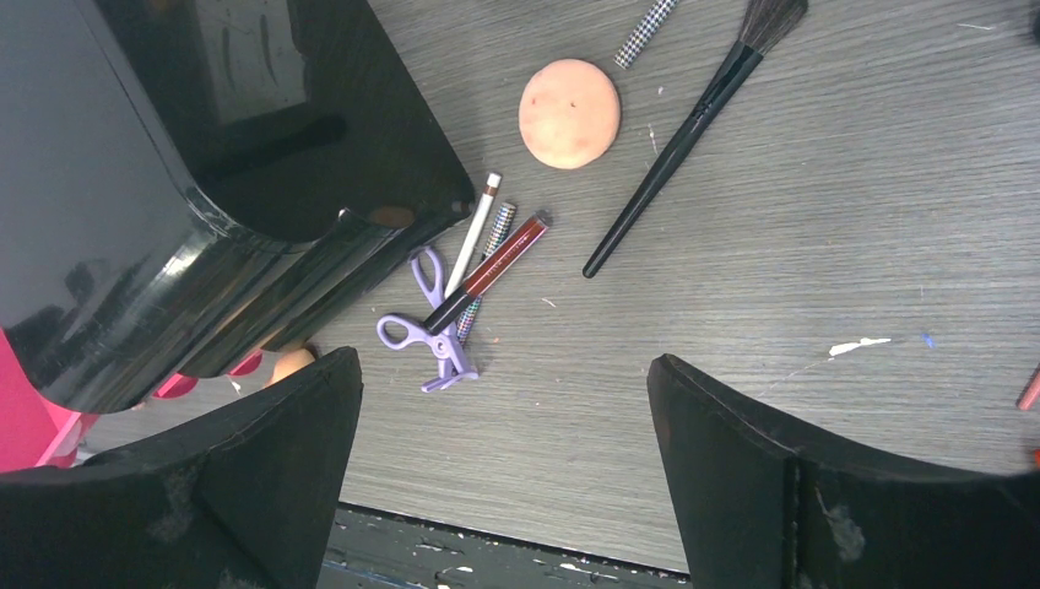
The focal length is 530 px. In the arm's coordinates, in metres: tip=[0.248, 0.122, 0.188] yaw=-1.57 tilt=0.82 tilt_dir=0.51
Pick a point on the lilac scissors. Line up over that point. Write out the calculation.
Lilac scissors: at (456, 368)
Spot straight below the gripper: (650, 282)
Offset right in the image: about -0.123 m
Offset up in the image: about -0.064 m
Image right, in the arm's axes = (cos(yaw), sin(yaw)) = (cos(-1.57), sin(-1.57)) = (0.001, -1.000)
Image up, in the arm's axes = (-sin(yaw), cos(yaw)) = (1.000, 0.001)
Move = offset right * image right + offset up * image up = -0.123 * (0.001, -1.000) + (-0.064) * (1.000, 0.001) = (-0.064, 0.123) m
Goal = tip + move = (0.248, 0.122) + (-0.064, 0.123) = (0.184, 0.245) m
Distance to move = sqrt((-0.064)^2 + 0.123^2) = 0.139 m
Already lined up (within 0.02 m)? 0.139 >= 0.02, so no
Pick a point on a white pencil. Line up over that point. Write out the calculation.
White pencil: at (486, 203)
Spot straight below the gripper: (650, 282)
Offset right in the image: about -0.104 m
Offset up in the image: about 0.045 m
Image right, in the arm's axes = (cos(yaw), sin(yaw)) = (cos(-1.57), sin(-1.57)) = (0.001, -1.000)
Image up, in the arm's axes = (-sin(yaw), cos(yaw)) = (1.000, 0.001)
Move = offset right * image right + offset up * image up = -0.104 * (0.001, -1.000) + 0.045 * (1.000, 0.001) = (0.045, 0.104) m
Goal = tip + move = (0.248, 0.122) + (0.045, 0.104) = (0.293, 0.226) m
Distance to move = sqrt(0.045^2 + 0.104^2) = 0.113 m
Already lined up (within 0.02 m)? 0.113 >= 0.02, so no
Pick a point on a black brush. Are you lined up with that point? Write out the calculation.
Black brush: at (756, 36)
Spot straight below the gripper: (650, 282)
Offset right in the image: about 0.048 m
Offset up in the image: about 0.124 m
Image right, in the arm's axes = (cos(yaw), sin(yaw)) = (cos(-1.57), sin(-1.57)) = (0.001, -1.000)
Image up, in the arm's axes = (-sin(yaw), cos(yaw)) = (1.000, 0.001)
Move = offset right * image right + offset up * image up = 0.048 * (0.001, -1.000) + 0.124 * (1.000, 0.001) = (0.124, -0.048) m
Goal = tip + move = (0.248, 0.122) + (0.124, -0.048) = (0.372, 0.074) m
Distance to move = sqrt(0.124^2 + (-0.048)^2) = 0.133 m
Lined up (within 0.02 m)? 0.133 >= 0.02, so no
